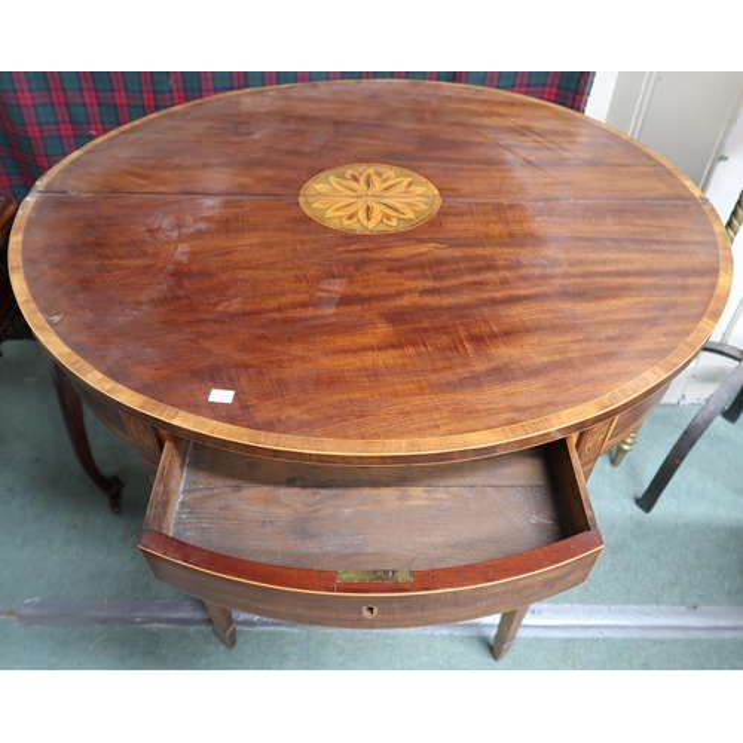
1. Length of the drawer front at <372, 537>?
Roughly 0.62 m at its longest.
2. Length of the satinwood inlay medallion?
Roughly 0.22 m at its longest.
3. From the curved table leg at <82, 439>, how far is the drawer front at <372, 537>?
Close to 0.65 m.
